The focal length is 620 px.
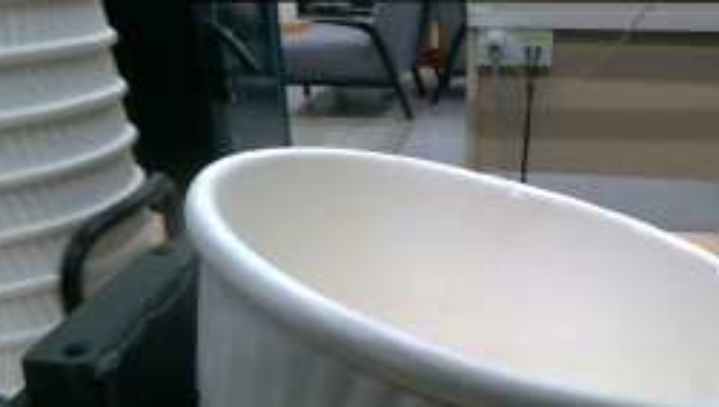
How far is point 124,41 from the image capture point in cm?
140.3

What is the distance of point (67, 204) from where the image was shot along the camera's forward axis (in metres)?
0.185

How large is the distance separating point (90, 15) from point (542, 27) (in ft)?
4.393

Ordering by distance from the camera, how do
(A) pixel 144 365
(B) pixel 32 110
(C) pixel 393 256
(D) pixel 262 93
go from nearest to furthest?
(A) pixel 144 365 < (C) pixel 393 256 < (B) pixel 32 110 < (D) pixel 262 93

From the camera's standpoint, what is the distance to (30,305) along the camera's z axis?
187mm

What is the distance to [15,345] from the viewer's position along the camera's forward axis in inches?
7.43

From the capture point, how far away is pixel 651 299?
9.0 centimetres

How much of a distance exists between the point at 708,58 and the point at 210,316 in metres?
1.519

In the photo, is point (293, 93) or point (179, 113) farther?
point (293, 93)

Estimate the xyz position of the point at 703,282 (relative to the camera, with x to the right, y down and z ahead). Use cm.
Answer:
(4.9, 1.1, 8.4)

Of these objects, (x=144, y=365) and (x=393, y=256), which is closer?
(x=144, y=365)

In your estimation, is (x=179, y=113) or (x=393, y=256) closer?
(x=393, y=256)

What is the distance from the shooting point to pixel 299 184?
0.089 metres

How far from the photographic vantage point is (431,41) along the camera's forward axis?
3727mm

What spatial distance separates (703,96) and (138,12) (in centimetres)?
125.3

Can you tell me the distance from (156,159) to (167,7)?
13.59 inches

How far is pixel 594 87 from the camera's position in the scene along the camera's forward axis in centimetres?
140.4

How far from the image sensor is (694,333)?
0.082 metres

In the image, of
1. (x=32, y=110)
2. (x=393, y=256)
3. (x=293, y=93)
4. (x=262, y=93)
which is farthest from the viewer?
(x=293, y=93)

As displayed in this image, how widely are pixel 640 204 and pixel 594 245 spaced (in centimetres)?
221.3

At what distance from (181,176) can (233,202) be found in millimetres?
1526

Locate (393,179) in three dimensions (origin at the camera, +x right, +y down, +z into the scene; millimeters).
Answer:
(6, -4, 98)

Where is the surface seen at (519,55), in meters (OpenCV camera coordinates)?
(0.371, -0.339, 1.417)
